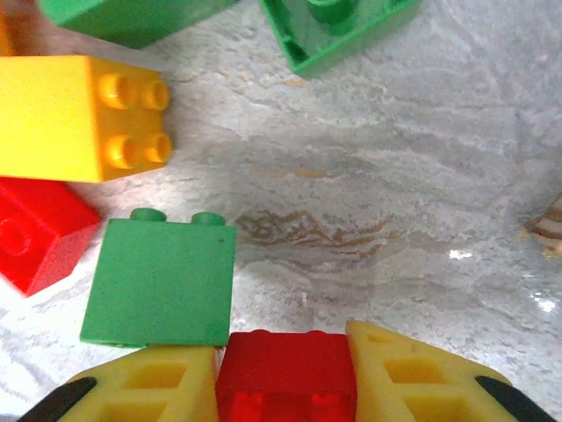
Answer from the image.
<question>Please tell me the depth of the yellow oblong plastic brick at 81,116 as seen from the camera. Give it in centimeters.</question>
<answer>8.7 centimeters</answer>
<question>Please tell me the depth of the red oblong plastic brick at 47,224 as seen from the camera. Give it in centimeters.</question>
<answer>11.0 centimeters</answer>
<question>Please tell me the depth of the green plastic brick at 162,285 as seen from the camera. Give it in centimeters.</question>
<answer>7.6 centimeters</answer>
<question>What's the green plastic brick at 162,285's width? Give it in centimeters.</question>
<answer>3.0 centimeters</answer>
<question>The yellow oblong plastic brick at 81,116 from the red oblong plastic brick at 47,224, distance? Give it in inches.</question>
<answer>1.8 inches</answer>
